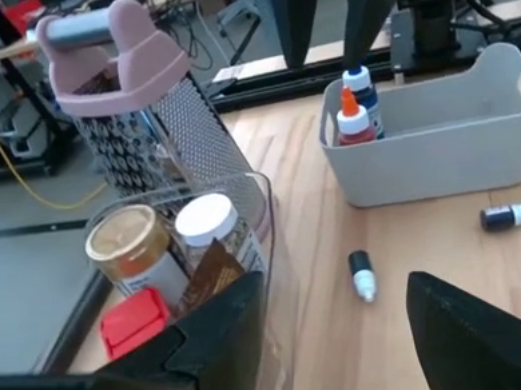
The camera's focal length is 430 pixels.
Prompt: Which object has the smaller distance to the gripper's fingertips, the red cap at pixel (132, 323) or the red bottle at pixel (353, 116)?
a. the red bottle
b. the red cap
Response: b. the red cap

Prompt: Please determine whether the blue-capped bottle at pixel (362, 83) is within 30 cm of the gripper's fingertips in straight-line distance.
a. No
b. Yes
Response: a. No

